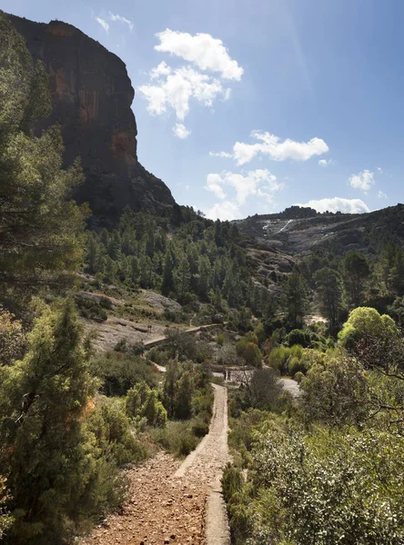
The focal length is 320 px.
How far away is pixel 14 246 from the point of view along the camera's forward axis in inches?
389

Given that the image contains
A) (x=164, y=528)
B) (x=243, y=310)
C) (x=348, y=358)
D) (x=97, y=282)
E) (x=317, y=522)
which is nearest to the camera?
(x=317, y=522)

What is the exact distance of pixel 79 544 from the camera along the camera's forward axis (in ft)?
19.9

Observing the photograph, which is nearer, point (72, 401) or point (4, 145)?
point (72, 401)

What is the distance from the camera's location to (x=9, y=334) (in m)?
7.60

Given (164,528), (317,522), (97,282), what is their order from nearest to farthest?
(317,522) < (164,528) < (97,282)

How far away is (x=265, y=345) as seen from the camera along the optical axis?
4788 centimetres

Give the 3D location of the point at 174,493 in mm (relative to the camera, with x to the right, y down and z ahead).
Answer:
(-774, 6178, 9008)

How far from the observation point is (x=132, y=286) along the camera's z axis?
59625mm

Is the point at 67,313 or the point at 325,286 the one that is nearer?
the point at 67,313

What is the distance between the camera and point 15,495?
524 centimetres

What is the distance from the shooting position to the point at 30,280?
1038cm

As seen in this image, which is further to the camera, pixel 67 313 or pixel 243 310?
pixel 243 310

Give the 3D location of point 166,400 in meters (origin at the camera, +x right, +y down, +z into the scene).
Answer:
(-2.07, 7.57, 19.12)

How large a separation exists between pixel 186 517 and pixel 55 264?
7.96 meters

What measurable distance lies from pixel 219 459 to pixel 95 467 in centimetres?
806

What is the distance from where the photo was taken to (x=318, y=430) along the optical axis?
8.75 metres

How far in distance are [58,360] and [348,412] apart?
6370 mm

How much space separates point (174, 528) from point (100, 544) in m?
1.73

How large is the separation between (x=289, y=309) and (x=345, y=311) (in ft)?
34.5

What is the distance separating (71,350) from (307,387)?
39.1ft

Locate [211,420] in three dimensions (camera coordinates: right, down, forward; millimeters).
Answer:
(575, 8904, 19453)

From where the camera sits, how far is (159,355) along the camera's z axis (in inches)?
1206
